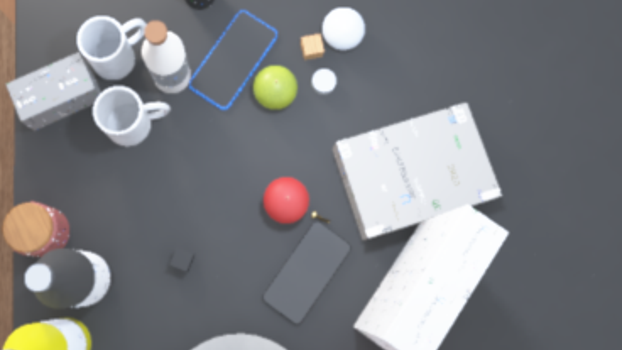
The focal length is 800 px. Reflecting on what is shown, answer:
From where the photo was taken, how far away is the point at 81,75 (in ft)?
3.883

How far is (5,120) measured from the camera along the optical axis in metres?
1.694

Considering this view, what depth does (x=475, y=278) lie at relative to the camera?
0.986m

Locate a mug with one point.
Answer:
(124,112)

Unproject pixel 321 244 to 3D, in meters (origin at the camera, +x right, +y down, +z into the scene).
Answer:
(0.015, 0.103, 1.246)

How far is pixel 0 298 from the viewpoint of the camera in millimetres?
1628

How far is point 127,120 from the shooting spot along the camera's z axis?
1252 mm

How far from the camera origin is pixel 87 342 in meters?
1.181

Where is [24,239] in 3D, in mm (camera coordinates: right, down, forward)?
(-401, 89, 1113)

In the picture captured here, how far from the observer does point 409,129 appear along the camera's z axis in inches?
48.29

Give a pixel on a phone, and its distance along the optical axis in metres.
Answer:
(234, 60), 1.274 metres

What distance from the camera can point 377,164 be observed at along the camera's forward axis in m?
1.216

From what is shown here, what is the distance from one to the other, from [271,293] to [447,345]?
0.899 feet
